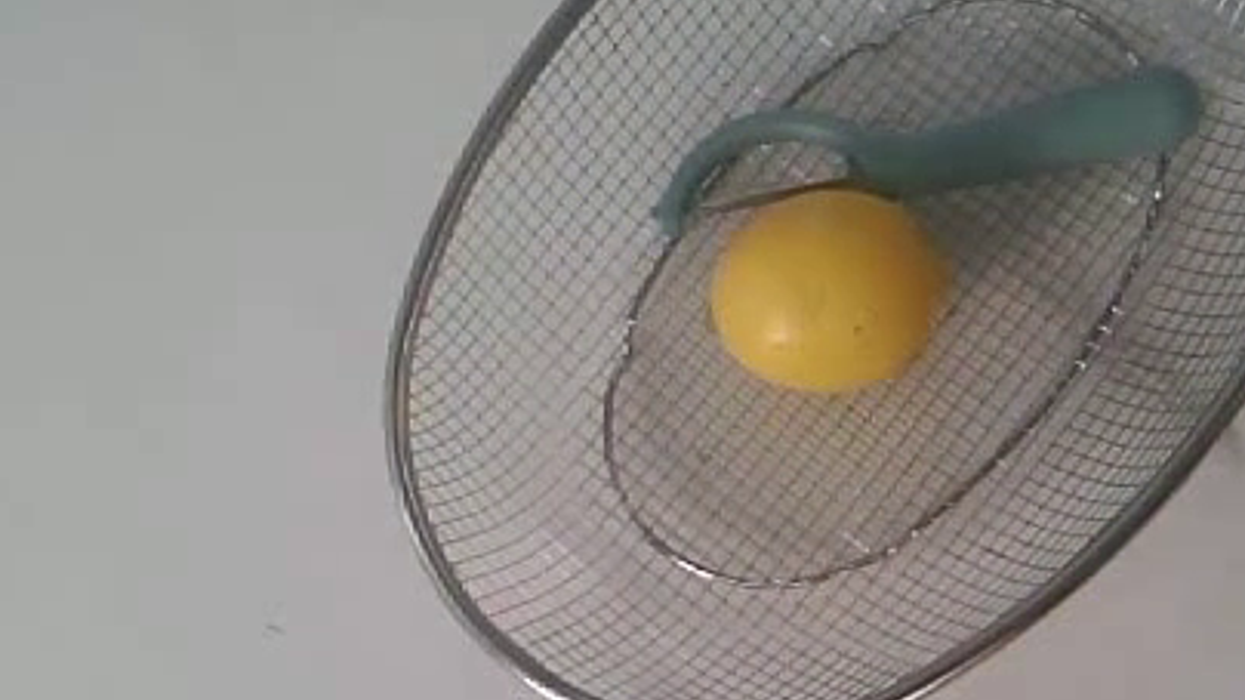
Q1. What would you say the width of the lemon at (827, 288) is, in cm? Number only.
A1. 6.5

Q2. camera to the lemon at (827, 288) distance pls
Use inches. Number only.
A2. 15.9

